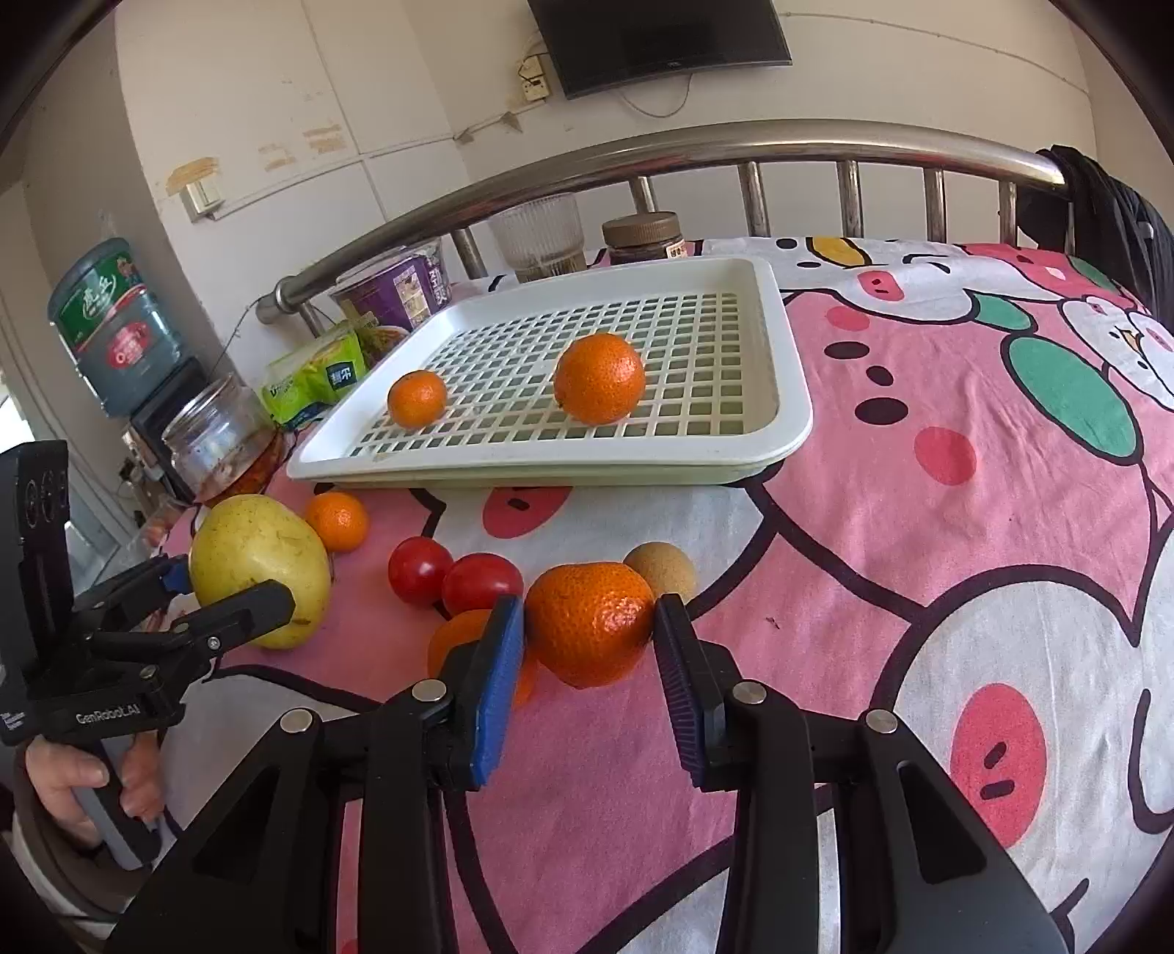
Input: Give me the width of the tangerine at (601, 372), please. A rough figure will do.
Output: Approx. 4 cm.
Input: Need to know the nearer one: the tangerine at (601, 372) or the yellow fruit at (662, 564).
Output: The yellow fruit.
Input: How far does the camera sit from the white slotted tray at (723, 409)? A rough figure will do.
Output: Approx. 21 cm.
